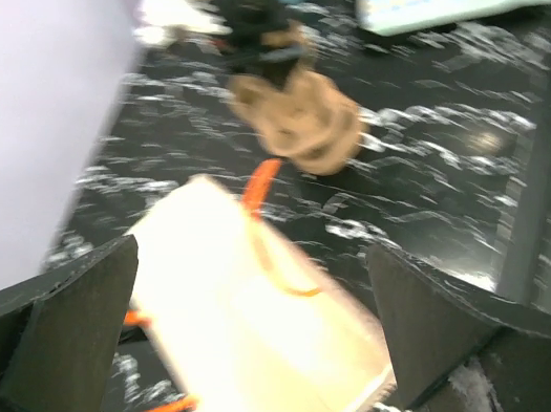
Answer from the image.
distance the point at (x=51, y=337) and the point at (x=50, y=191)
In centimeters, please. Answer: 73.2 centimeters.
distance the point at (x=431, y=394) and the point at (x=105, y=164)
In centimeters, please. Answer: 76.0 centimeters.
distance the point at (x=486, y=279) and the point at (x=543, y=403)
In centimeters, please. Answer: 46.7 centimeters.
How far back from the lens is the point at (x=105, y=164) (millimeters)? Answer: 758 millimeters.
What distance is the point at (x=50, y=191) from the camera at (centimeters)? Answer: 72.2 centimeters.
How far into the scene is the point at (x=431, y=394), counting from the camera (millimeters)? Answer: 100 millimeters.
